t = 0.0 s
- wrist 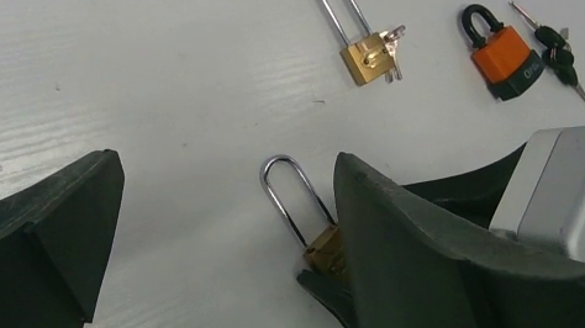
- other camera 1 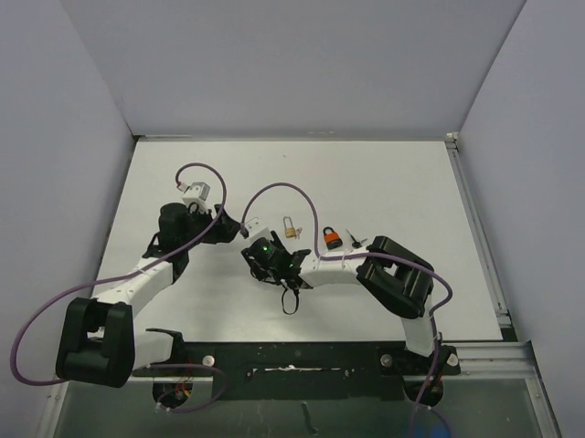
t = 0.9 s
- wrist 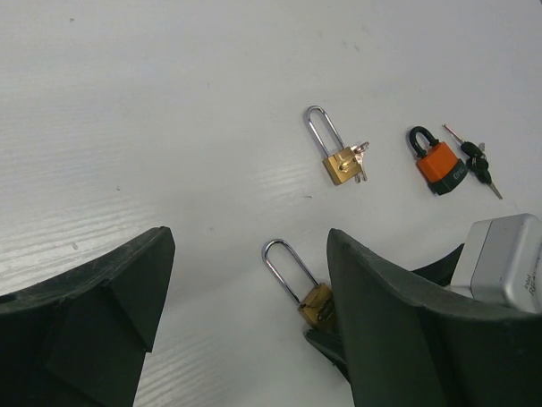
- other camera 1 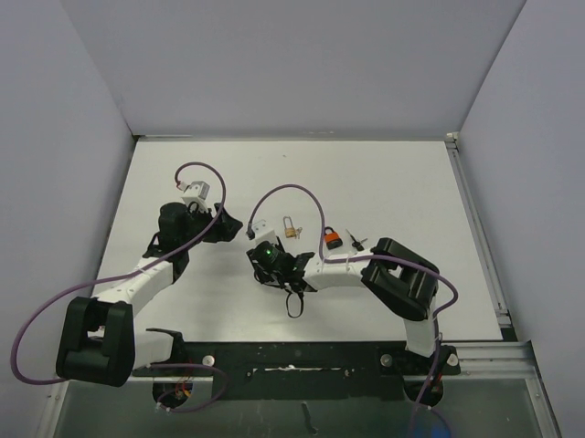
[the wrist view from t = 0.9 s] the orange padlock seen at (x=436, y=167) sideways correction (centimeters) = 18.3 right
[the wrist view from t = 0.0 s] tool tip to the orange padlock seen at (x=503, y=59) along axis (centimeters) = 16.8
